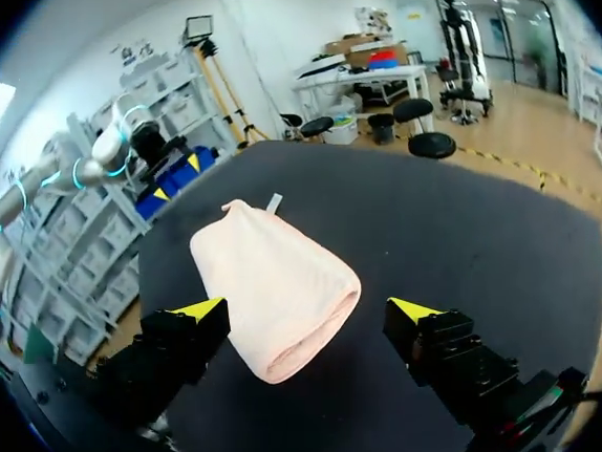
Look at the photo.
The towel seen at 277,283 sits 29 cm from the camera.
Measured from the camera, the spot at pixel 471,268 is 21 cm away.
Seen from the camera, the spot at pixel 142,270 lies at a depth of 60 cm.
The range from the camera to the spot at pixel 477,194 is 28 cm.
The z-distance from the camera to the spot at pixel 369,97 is 246 cm.
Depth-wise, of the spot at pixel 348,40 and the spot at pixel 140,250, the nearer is the spot at pixel 140,250.
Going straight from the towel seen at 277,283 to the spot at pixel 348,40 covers 295 cm.
